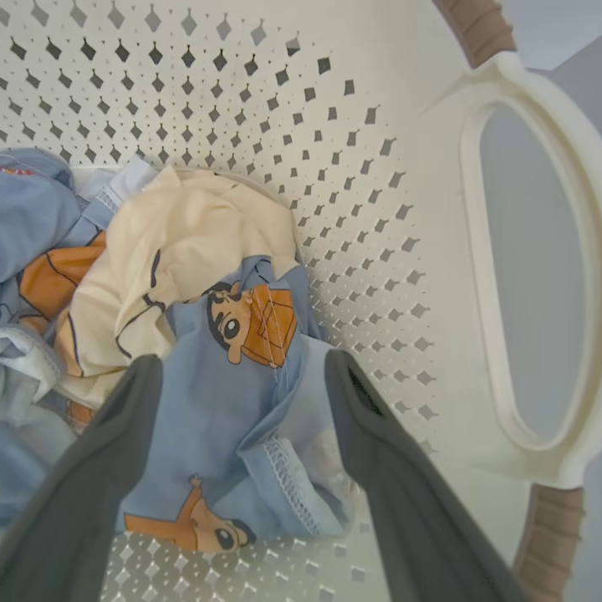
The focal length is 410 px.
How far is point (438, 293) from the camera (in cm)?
13.8
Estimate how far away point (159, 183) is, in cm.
20.7
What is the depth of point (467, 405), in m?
0.128
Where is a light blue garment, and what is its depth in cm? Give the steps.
Position in the image: (243, 431)
Edge pixels: (204, 295), (239, 546)
Apparent size = √((239 − 204)² + (546 − 295)²) = 253 px
Actual size ≈ 9.9 cm
Depth = focal length × actual size ÷ apparent size = 410 × 9.9 ÷ 253 = 16.0 cm
